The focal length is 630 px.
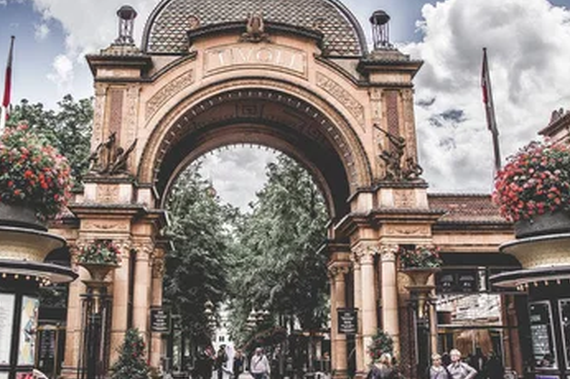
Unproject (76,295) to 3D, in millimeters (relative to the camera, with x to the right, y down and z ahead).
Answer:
(-5998, 3055, 17970)

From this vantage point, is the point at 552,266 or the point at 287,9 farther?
the point at 287,9

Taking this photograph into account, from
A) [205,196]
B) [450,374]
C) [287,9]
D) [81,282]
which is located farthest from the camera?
[205,196]

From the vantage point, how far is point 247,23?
18.8 metres

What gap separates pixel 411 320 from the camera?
16.9 m

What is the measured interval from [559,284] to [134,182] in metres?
12.4

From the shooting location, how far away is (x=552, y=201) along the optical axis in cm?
795

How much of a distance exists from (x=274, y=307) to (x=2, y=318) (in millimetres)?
22145

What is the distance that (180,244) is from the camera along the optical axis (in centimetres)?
2862

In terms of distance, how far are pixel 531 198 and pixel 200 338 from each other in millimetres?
26464

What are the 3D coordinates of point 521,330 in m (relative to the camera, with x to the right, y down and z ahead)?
(7.65, 4.54, 21.85)

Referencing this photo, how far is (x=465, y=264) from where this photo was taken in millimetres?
20553

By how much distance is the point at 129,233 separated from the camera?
56.3 feet

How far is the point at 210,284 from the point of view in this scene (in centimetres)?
2964

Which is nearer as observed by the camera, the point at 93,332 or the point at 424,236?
the point at 93,332

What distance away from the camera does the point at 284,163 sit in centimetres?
3017

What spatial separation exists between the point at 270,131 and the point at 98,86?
6.40 m

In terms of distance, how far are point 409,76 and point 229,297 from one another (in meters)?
18.9

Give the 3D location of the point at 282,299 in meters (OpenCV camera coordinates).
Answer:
(-0.16, 4.81, 28.50)

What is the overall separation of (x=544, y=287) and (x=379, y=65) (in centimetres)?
1243

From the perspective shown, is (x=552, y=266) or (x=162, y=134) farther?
(x=162, y=134)

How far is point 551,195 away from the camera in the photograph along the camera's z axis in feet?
26.0

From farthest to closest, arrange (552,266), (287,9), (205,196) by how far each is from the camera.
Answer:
(205,196) > (287,9) > (552,266)
